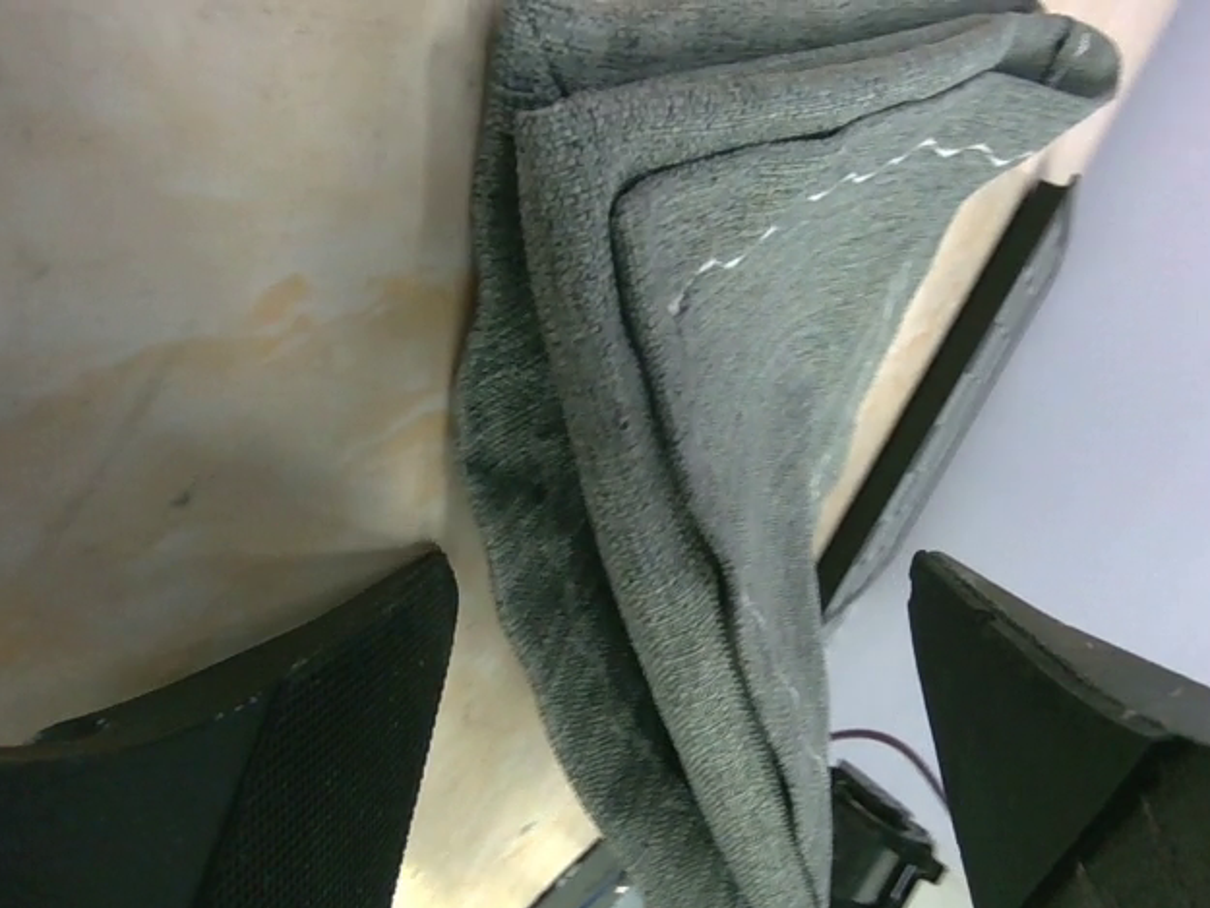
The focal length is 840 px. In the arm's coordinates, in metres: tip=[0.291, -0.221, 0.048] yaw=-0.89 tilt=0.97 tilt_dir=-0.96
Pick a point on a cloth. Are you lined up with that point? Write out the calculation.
Cloth: at (736, 150)
Going straight down, the gripper lands at: (581, 514)
Error right in the picture ~ 0.053 m
Error up in the picture ~ 0.047 m
Picture right, in the arm's axes = (cos(yaw), sin(yaw)) = (cos(-0.89), sin(-0.89)) = (0.629, -0.777)
Picture up, in the arm's axes = (-sin(yaw), cos(yaw)) = (0.777, 0.629)
Move = error right * picture right + error up * picture up = 0.053 * (0.629, -0.777) + 0.047 * (0.777, 0.629) = (0.070, -0.012) m
New position = tip + move = (0.291, -0.221) + (0.070, -0.012) = (0.361, -0.233) m
Length of the move = sqrt(0.070**2 + (-0.012)**2) = 0.071 m
Lined up (within 0.02 m)? 0.071 >= 0.02, so no
